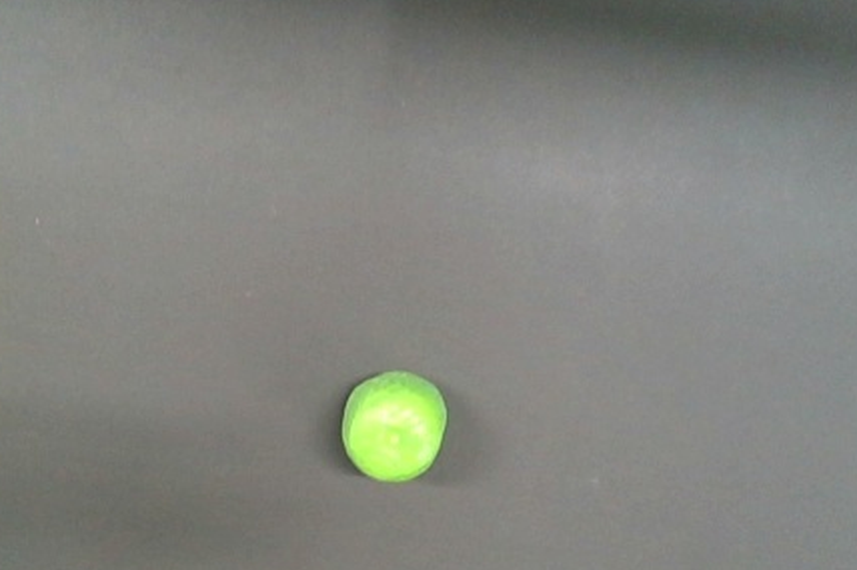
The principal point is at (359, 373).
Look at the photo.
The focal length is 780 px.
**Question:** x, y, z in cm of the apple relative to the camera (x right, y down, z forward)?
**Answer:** (2.3, 3.6, 50.6)

